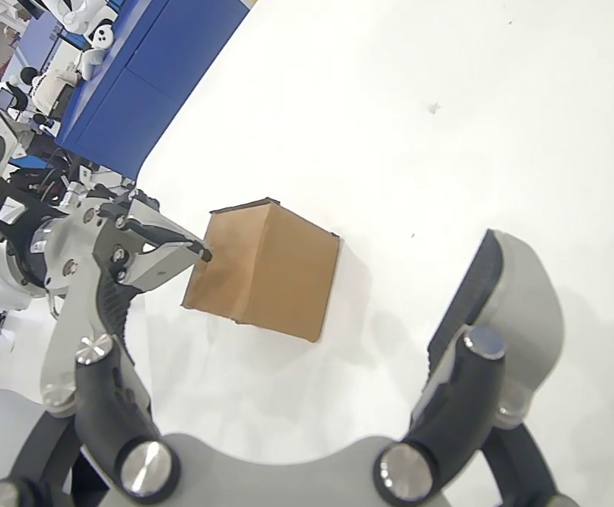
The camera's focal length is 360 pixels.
<question>distance camera the carton at (269, 270)
Answer in mm. Answer in a sentence.</question>
<answer>The carton at (269, 270) has a depth from the camera of 236 millimeters.</answer>
<question>From the camera's point of view, which is nearer: the spot at pixel (316, 271) or the spot at pixel (537, 489)? Answer in a sentence.</question>
<answer>Of the spot at pixel (316, 271) and the spot at pixel (537, 489), the camera is closer to the spot at pixel (537, 489).</answer>
<question>Find the distance between the spot at pixel (462, 267) and the camera. Answer in mm. Answer in a sentence.</question>
<answer>Seen from the camera, the spot at pixel (462, 267) lies at a depth of 222 millimeters.</answer>
<question>What's the extra depth of the spot at pixel (124, 15) beyond the spot at pixel (14, 263) (mm)? Answer in a sentence.</question>
<answer>The additional distance from the camera to the spot at pixel (124, 15), beyond the spot at pixel (14, 263), is 767 millimeters.</answer>
<question>Say the depth of the spot at pixel (266, 350). Answer in mm. Answer in a sentence.</question>
<answer>The spot at pixel (266, 350) lies at roughly 302 millimeters from the camera.</answer>
<question>Estimate the distance from the camera to the spot at pixel (236, 436). Answer in mm. Answer in a sentence.</question>
<answer>The depth of the spot at pixel (236, 436) is 292 millimeters.</answer>
